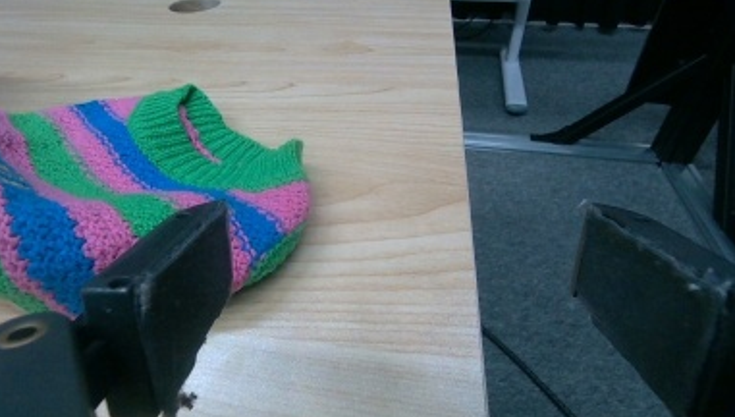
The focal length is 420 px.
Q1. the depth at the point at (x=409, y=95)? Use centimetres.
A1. Approximately 26.9 centimeters.

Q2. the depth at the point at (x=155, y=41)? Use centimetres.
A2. Approximately 33.8 centimeters.

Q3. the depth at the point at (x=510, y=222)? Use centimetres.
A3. Approximately 110.5 centimeters.

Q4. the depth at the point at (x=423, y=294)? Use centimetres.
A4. Approximately 15.5 centimeters.

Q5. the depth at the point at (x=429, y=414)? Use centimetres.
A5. Approximately 12.4 centimeters.

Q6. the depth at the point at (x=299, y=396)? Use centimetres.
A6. Approximately 12.7 centimeters.

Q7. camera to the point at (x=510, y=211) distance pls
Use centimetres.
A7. Roughly 113.8 centimeters.

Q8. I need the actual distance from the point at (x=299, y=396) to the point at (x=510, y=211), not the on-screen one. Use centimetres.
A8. I'd say 109.0 centimeters.

